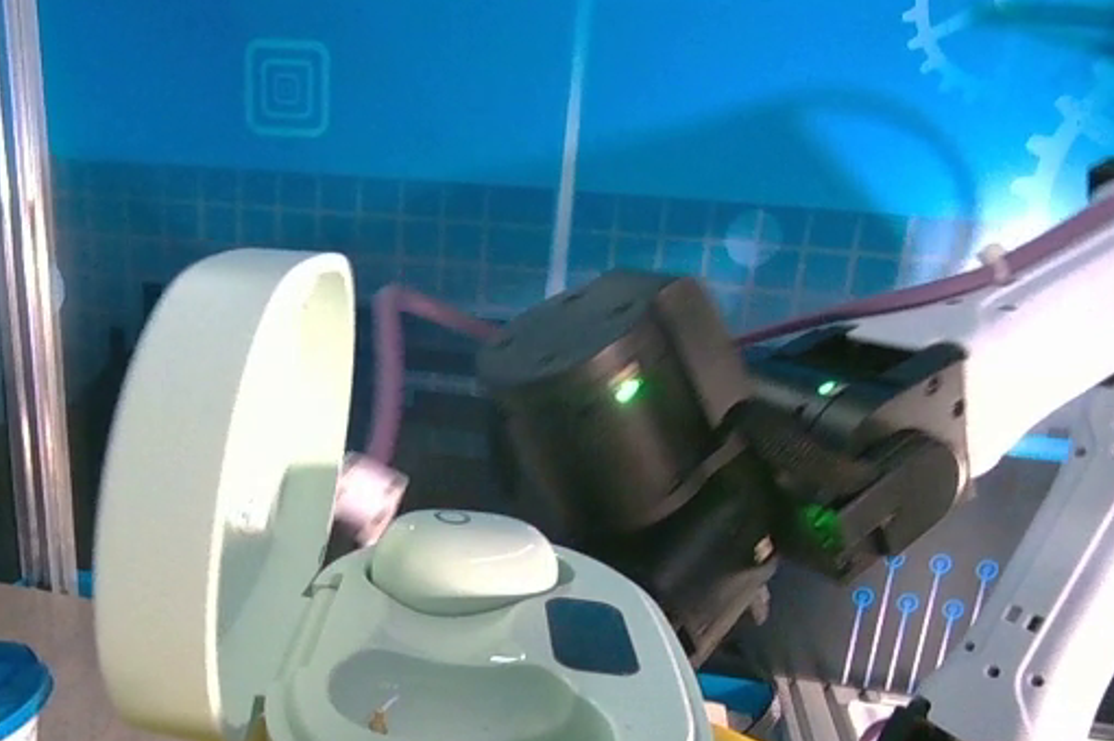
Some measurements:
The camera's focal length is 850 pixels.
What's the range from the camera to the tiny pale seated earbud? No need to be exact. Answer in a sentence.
Measured from the camera, the tiny pale seated earbud is 91 millimetres away.
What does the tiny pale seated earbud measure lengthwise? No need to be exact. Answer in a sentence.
The span of the tiny pale seated earbud along its longest direction is 21 millimetres.
